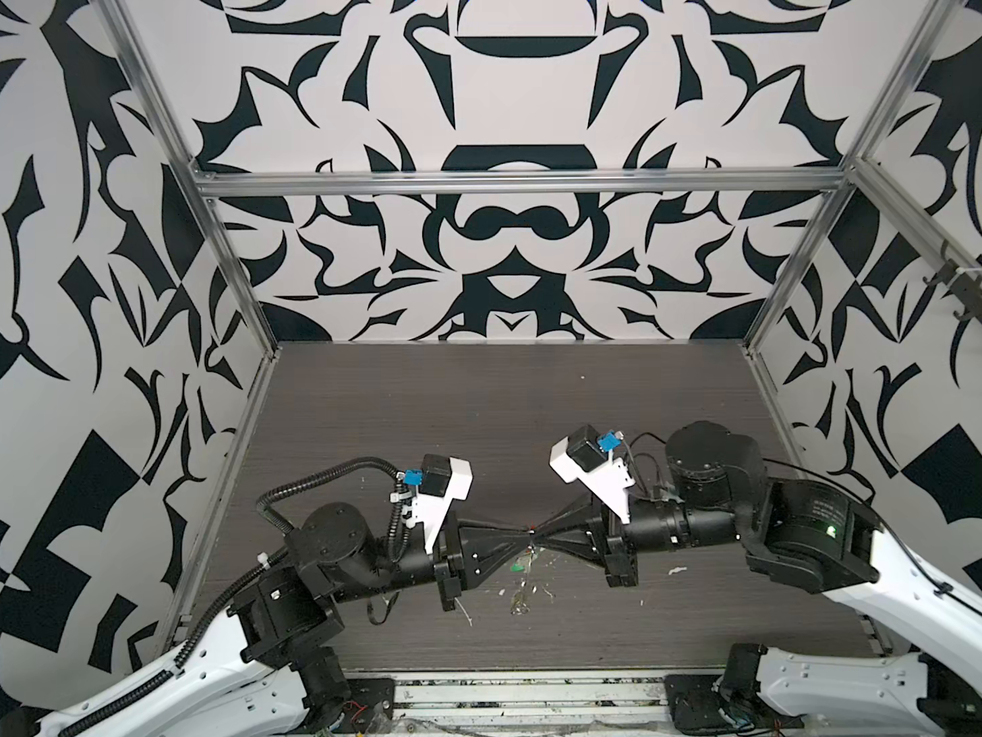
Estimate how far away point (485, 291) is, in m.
1.170
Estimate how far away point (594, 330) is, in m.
1.264
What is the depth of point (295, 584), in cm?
49.6
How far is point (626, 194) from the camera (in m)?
0.987
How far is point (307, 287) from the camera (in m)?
1.134
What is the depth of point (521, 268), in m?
1.118
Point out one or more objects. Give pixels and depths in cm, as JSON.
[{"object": "aluminium front rail", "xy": [539, 704], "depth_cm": 76.8}]
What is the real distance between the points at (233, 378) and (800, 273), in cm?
125.7
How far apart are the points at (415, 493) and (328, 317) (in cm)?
84.7
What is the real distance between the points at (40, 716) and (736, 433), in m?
0.631
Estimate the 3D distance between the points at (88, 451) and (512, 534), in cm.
60.9
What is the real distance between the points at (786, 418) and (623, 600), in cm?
61.6
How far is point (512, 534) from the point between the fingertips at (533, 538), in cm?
2.4
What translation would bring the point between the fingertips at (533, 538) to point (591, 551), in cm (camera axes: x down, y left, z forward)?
0.5, -5.6, -2.8
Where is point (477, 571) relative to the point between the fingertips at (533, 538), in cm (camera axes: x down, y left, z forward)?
3.0, 5.8, -1.5
